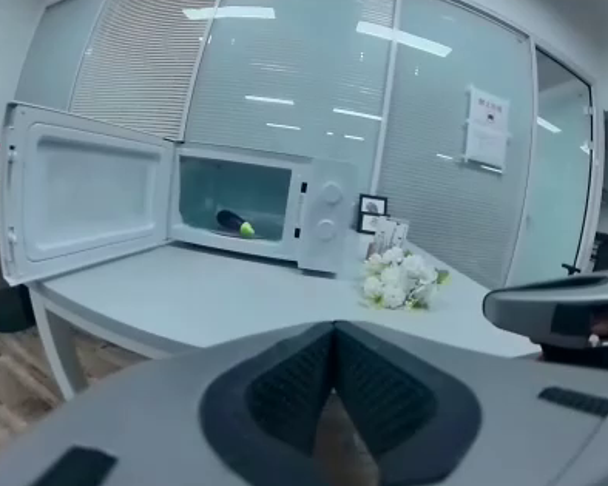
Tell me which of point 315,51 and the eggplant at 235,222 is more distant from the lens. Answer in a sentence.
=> Of point 315,51 and the eggplant at 235,222, the more remote from the camera is point 315,51.
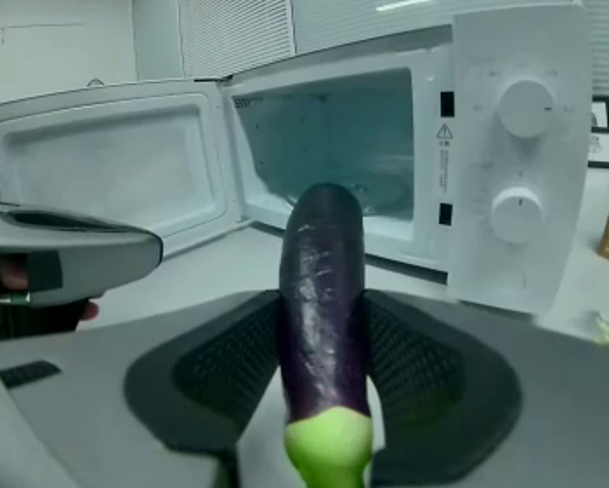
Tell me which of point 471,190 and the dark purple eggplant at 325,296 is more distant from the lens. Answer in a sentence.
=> Of point 471,190 and the dark purple eggplant at 325,296, the more remote from the camera is point 471,190.
